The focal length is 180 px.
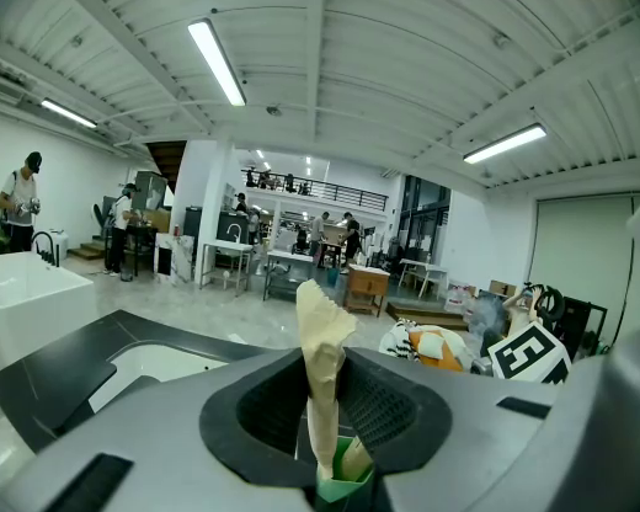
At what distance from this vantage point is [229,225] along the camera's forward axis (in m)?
3.223

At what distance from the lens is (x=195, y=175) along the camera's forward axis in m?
3.449

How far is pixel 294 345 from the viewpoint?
1.910 m

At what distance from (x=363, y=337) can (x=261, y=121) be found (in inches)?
154.58

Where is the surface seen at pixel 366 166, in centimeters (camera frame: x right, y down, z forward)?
(136.0, -264.9, 514.5)

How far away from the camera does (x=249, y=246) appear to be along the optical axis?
306.8 cm

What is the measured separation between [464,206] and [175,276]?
266.26 inches

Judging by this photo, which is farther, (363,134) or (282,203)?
(282,203)

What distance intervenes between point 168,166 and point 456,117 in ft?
20.016

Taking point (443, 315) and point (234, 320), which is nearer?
point (234, 320)

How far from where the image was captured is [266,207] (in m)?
5.093

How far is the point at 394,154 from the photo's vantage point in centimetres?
325.7

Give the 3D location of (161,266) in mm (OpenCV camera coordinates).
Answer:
(-2732, 168, 2659)

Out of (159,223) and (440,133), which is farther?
(159,223)

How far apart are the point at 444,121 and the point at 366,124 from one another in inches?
46.41

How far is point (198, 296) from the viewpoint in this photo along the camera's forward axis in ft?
8.550

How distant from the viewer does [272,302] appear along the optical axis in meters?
2.958
